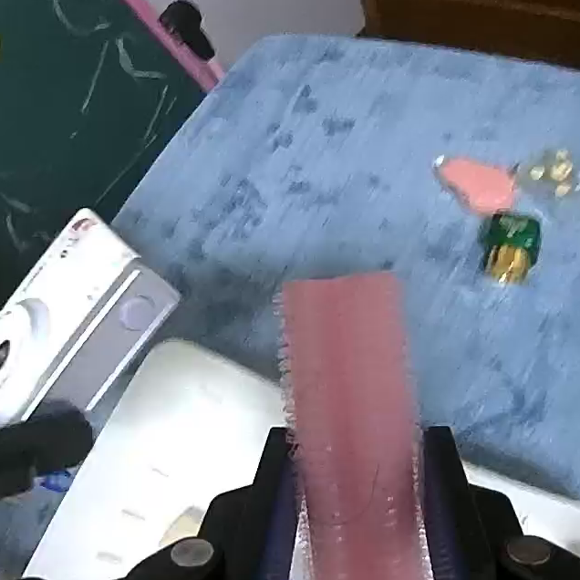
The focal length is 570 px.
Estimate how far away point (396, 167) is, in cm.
48.3
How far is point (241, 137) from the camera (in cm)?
54.5
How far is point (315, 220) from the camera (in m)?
0.471
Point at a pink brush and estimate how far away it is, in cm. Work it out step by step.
Position in the image: (350, 401)
Edges: (304, 506), (417, 494)
Span in pixels = √((417 - 304)² + (506 - 494)²) = 114 px
Actual span ≈ 2.2 cm
Distance from the camera = focal length · actual span / span in pixels = 570 · 2.2 / 114 = 11.0 cm
